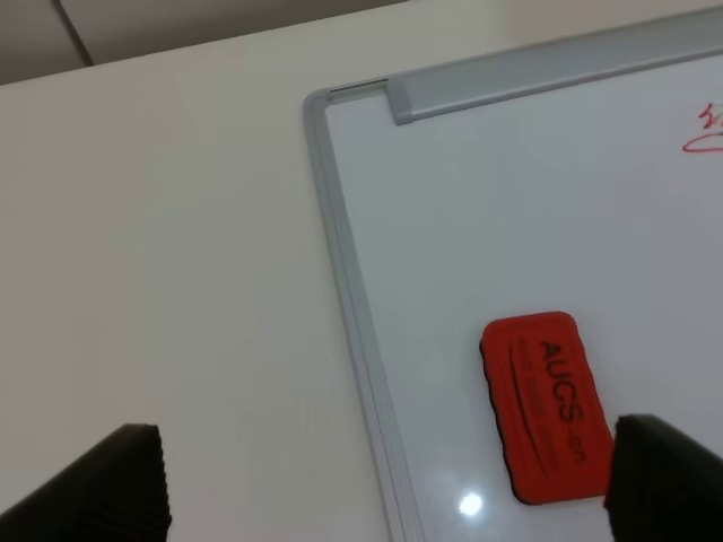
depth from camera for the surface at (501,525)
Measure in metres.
0.370

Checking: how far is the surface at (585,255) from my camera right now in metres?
0.442

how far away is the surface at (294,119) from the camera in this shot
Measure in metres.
0.518

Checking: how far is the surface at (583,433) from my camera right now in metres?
0.367

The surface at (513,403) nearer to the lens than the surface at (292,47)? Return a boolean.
True

